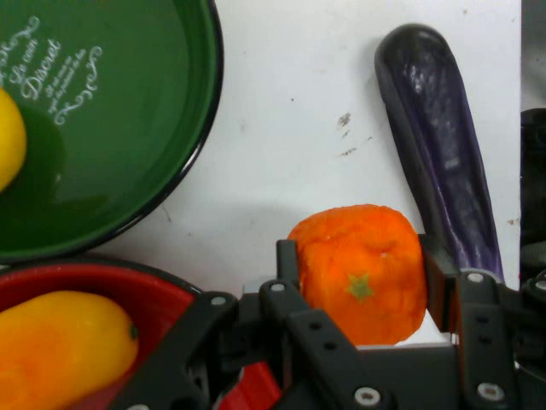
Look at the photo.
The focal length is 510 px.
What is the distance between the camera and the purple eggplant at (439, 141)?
27.9 cm
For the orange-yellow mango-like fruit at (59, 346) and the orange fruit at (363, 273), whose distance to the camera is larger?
the orange-yellow mango-like fruit
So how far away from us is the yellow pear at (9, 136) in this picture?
27.0 cm
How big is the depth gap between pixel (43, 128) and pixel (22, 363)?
6.5 cm
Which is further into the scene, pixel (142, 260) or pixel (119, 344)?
pixel (142, 260)
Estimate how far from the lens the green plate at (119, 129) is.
30.7 cm
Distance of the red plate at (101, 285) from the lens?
27.2 cm
